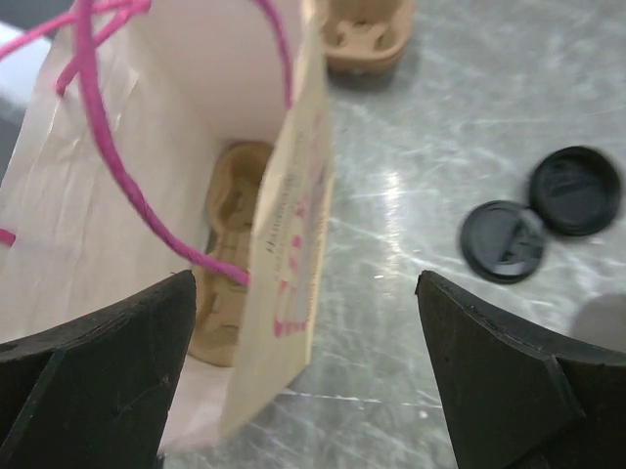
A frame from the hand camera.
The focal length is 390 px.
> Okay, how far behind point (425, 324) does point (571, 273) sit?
26.0 centimeters.
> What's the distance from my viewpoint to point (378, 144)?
44.3 centimeters.
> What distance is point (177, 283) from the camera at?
13.0 centimeters.
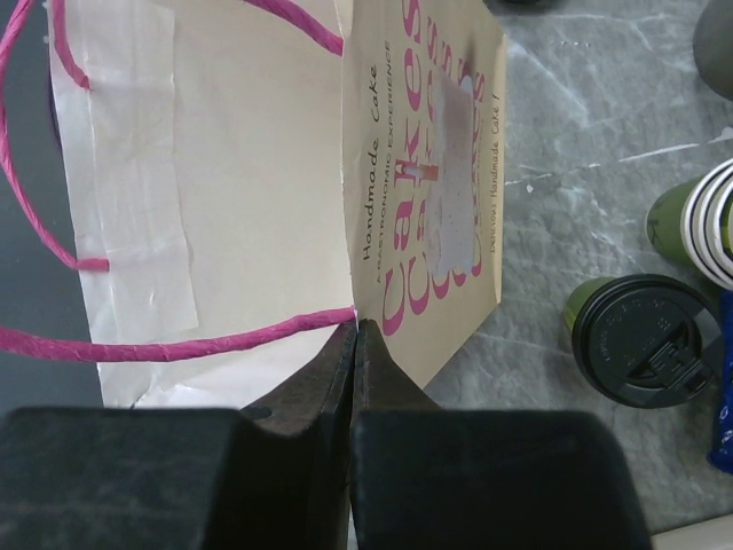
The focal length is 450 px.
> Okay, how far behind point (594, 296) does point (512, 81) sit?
9.5 centimeters.
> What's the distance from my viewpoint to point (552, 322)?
41.0 centimeters.
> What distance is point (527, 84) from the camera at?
39.3 centimeters.
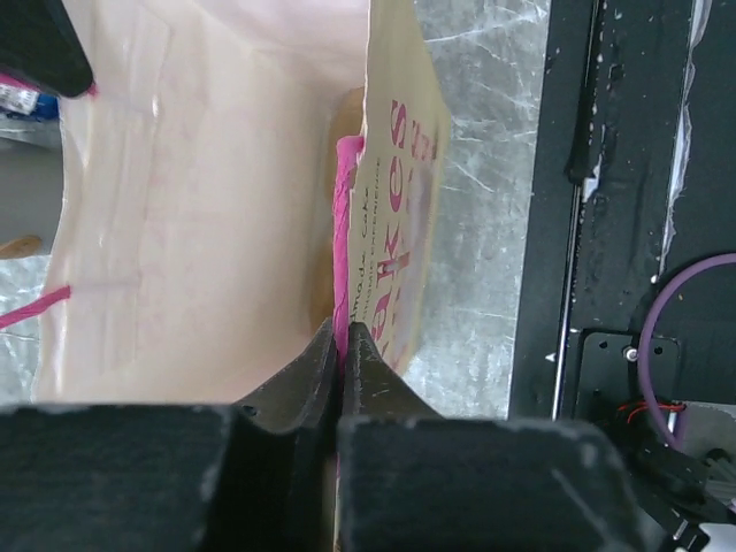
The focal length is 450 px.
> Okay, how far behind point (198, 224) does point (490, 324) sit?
16.5 centimeters.
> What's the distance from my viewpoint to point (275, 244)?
28.6 centimeters.
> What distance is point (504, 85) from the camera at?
36.4 centimeters.
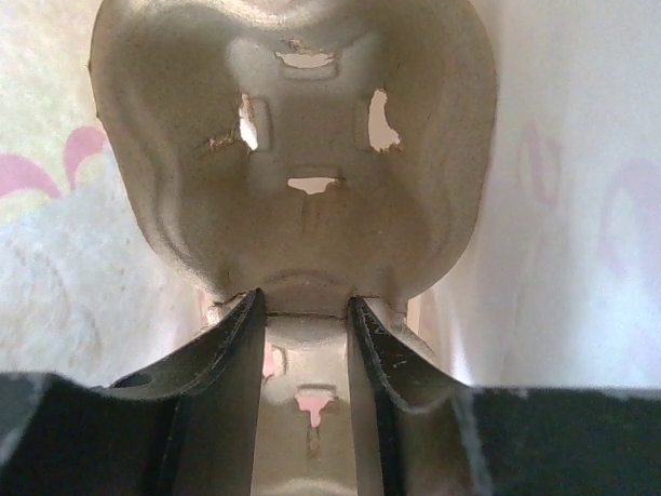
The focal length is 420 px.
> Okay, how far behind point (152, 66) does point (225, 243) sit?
3.1 centimeters.
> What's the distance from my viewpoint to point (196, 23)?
11.1 centimeters.
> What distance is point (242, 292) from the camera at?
14.5 centimeters.
